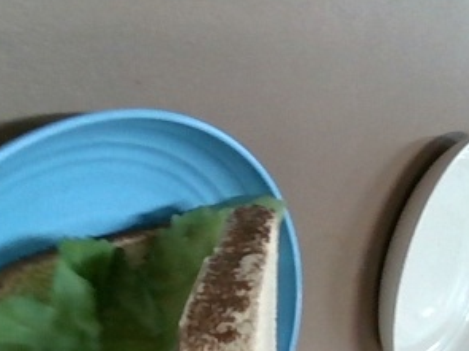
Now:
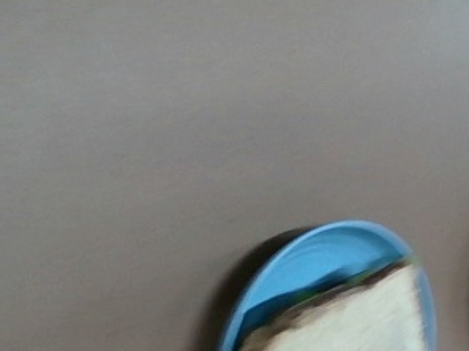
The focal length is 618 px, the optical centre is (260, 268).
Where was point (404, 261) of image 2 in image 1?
[269, 206]
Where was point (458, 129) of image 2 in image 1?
[381, 27]
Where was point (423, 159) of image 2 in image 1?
[324, 57]
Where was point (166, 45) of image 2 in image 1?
out of view
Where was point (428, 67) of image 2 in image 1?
out of view
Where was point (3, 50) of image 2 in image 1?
out of view
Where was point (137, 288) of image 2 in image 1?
out of view
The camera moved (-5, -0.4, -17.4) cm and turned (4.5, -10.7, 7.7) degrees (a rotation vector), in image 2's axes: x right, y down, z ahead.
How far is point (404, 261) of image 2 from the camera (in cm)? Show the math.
In image 1: (269, 206)
Lens distortion: small
With the camera's turn undone = (269, 206) rotated by (-4.5, 10.7, -7.7) degrees = (380, 246)
Parallax in x = 380 - 404 = -24 px
Pixels from centre = 380 - 260 = 120 px
Depth = (focal length * move right - pixels from centre * move ahead) / parallax = (618 * (-5) - 120 * (-17.4)) / (-24) = (-3090 - (-2088)) / (-24) = -1002 / (-24) = 41.8 cm
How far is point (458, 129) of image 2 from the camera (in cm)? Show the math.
In image 1: (381, 27)
Lens distortion: small
With the camera's turn undone = (381, 27) rotated by (-4.5, 10.7, -7.7) degrees = (469, 49)
Parallax in y = 49 - 129 = -80 px
Pixels from centre = 49 - 268 = -219 px
Depth = (focal length * move down - pixels from centre * move ahead) / parallax = (618 * (-0.4) - (-219) * (-17.4)) / (-80) = (-247.2 - 3810.6) / (-80) = -4057.8 / (-80) = 50.7 cm
